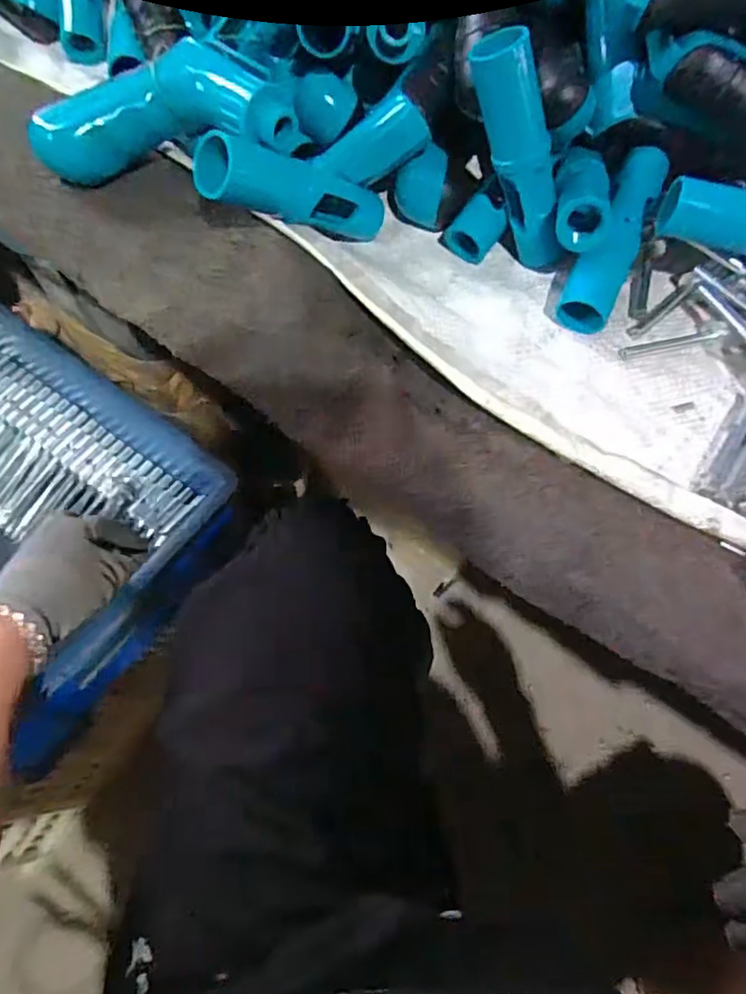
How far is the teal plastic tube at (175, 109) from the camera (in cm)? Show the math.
Edge pixels: (28, 138), (284, 89)
Actual size ≈ 14.2 cm
Apparent size = sqrt((284 - 28)^2 + (138 - 89)^2) = 261 px
Focal length ≈ 610 px
Distance from the camera = focal length * actual size / apparent size = 610 * 14.2 / 261 = 33.2 cm
